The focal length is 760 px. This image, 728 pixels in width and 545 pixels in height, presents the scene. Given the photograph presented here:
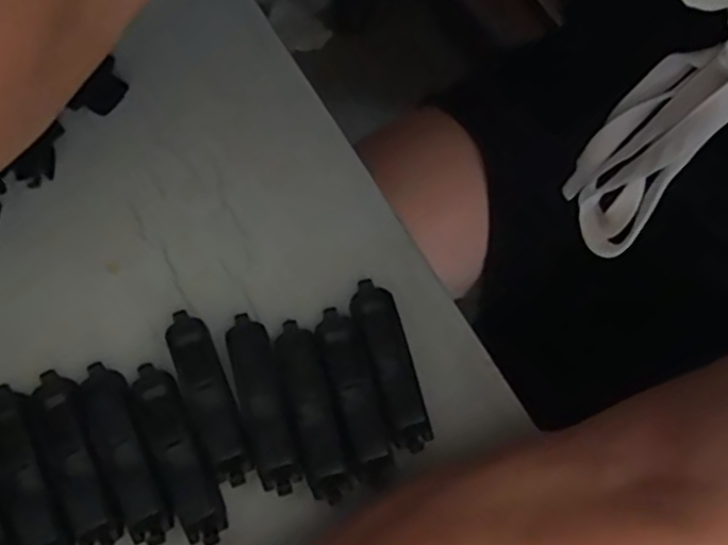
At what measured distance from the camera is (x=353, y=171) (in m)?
0.370

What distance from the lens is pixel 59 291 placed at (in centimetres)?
32.7

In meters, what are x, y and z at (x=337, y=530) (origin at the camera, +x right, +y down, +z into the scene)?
(-0.009, 0.093, 0.275)

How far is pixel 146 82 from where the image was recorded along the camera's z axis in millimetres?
378

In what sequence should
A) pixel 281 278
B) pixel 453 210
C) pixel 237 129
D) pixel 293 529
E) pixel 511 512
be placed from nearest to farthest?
pixel 511 512 < pixel 293 529 < pixel 281 278 < pixel 237 129 < pixel 453 210

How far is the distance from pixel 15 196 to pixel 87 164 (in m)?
0.035

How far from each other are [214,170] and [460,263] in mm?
181

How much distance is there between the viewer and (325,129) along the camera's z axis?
1.244ft

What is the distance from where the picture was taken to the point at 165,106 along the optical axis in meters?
0.376

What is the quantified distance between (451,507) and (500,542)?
0.075 ft

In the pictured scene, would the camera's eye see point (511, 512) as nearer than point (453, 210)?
Yes

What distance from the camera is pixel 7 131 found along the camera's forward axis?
0.918 ft

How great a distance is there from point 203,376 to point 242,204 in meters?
0.089

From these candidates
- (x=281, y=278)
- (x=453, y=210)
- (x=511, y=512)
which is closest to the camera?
(x=511, y=512)

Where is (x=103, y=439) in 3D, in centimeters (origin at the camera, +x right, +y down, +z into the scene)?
(-10.2, 6.5, 29.7)

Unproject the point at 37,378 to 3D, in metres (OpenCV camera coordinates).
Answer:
(-0.133, 0.043, 0.312)

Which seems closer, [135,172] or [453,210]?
[135,172]

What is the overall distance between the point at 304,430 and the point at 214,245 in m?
0.098

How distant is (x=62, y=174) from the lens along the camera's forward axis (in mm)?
352

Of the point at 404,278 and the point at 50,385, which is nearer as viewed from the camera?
the point at 50,385

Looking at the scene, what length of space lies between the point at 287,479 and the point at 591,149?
0.625 ft

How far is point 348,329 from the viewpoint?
326 millimetres

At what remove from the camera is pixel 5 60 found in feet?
0.870
